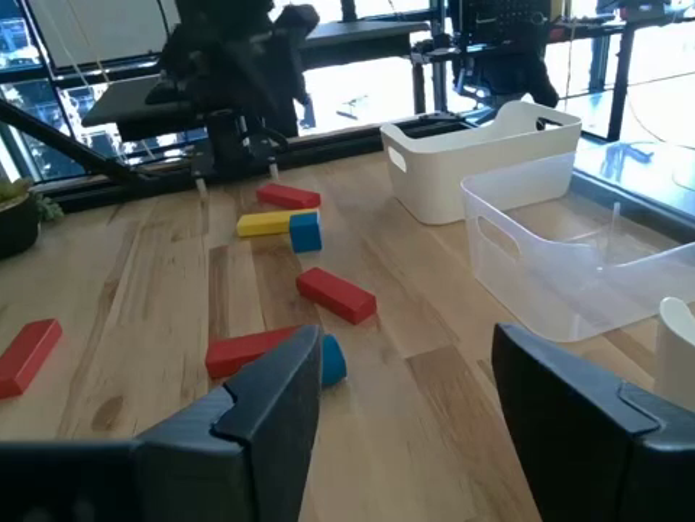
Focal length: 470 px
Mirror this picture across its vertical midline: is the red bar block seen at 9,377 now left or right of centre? right
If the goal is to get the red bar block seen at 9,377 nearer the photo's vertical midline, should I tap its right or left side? left
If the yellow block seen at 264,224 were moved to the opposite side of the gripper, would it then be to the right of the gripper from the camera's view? yes
